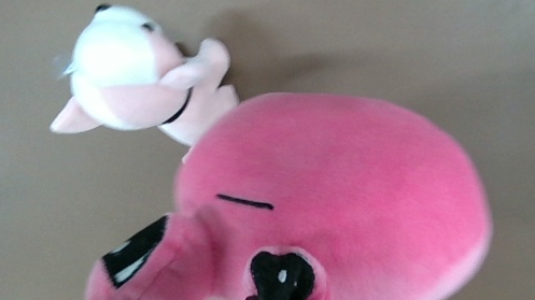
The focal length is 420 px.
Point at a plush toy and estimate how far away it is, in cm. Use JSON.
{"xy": [348, 184], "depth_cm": 19.1}
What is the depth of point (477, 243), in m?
0.201
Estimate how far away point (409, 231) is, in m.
0.192
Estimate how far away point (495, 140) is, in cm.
44.0
